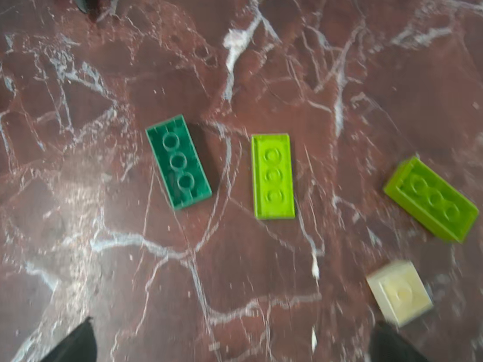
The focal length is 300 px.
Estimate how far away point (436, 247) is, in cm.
25.9
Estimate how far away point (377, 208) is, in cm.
26.1
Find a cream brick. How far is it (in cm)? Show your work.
Pixel: (400, 292)
Edge pixels: (377, 304), (421, 281)
Span in the image = √((421 − 377)² + (304 − 281)²) = 50 px
Actual span ≈ 3.8 cm
Distance from the camera = focal length × actual span ÷ span in the image = 300 × 3.8 ÷ 50 = 22.8 cm
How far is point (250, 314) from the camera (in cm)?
23.8
